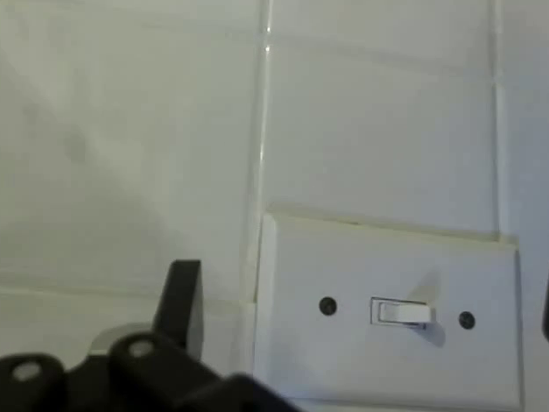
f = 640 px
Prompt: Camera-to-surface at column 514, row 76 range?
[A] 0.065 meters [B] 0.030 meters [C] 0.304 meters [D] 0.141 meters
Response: C

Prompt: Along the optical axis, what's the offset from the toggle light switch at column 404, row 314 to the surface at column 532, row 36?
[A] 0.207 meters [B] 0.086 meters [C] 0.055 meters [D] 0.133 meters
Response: C

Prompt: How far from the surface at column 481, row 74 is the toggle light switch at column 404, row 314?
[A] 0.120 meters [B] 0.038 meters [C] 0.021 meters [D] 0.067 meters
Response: A

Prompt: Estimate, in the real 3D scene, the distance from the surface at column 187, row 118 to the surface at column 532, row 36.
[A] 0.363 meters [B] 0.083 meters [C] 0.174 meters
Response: C

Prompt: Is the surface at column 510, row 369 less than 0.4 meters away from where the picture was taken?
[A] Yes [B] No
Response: A

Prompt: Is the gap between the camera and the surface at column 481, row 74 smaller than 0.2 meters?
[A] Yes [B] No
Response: B

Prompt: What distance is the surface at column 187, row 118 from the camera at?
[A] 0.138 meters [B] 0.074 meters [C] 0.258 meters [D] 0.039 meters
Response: C

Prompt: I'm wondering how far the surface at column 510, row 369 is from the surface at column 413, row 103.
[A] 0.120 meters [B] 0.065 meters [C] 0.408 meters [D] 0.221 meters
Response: A

